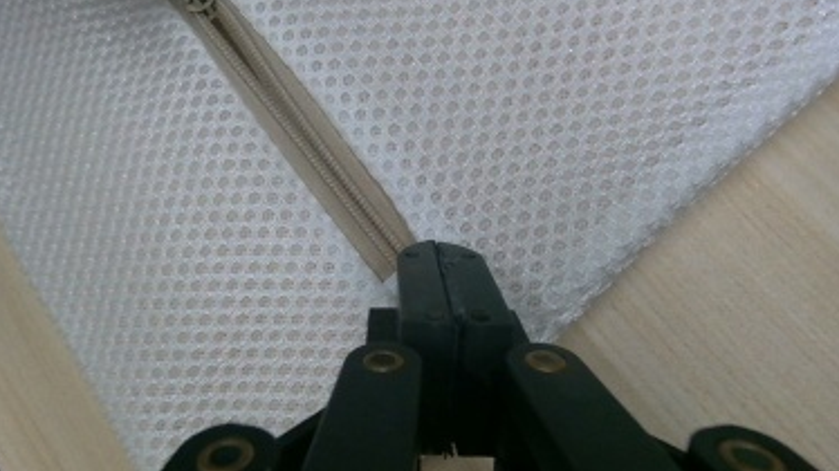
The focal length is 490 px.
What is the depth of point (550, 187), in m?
0.11
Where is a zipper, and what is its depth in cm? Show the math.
Pixel: (303, 133)
Endpoints: (271, 135), (315, 103)
Apparent size = sqrt((315 - 271)^2 + (135 - 103)^2) = 54 px
Real size: about 1.4 cm
Distance = focal length * real size / apparent size = 490 * 1.4 / 54 = 12.7 cm
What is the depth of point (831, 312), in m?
0.10
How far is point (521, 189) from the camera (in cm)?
11.3
